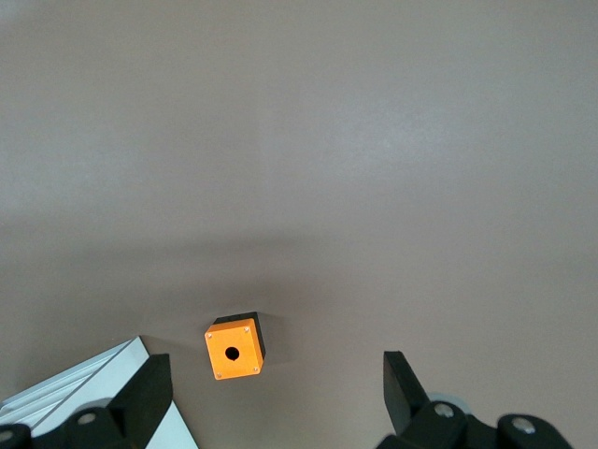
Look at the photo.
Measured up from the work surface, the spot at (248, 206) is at 0.0 cm.
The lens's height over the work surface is 57.4 cm.
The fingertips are 42.0 cm off the work surface.
